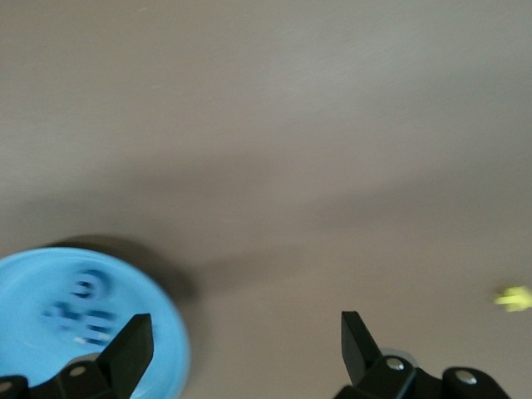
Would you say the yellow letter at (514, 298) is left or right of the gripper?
right
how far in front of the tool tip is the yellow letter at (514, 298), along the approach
around 6.1 inches
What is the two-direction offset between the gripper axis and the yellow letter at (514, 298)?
10.4 inches to the right; 2.3 inches down
